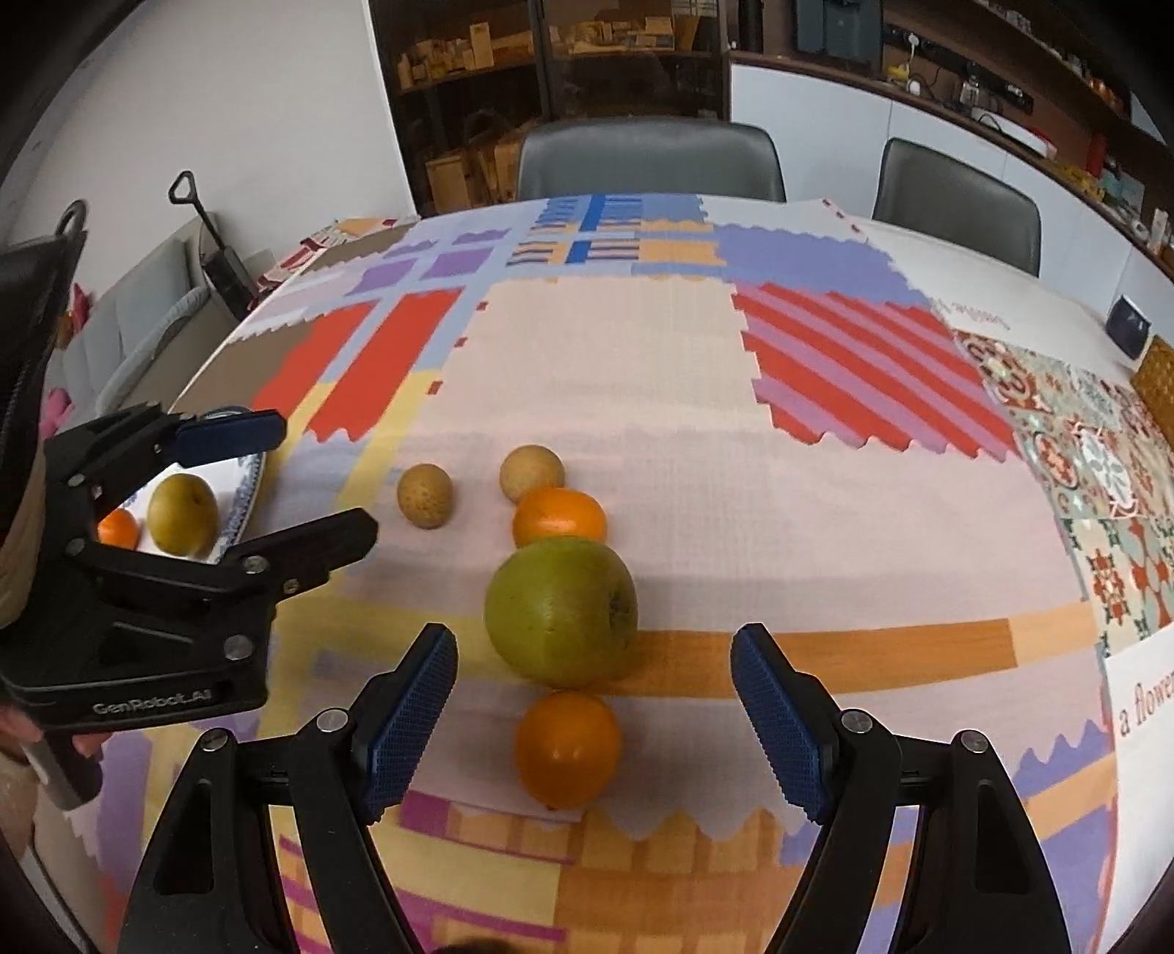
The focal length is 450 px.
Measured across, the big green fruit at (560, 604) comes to 2 inches.
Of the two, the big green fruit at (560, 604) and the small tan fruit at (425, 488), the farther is the small tan fruit.
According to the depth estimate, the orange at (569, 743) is 4 inches from the camera.
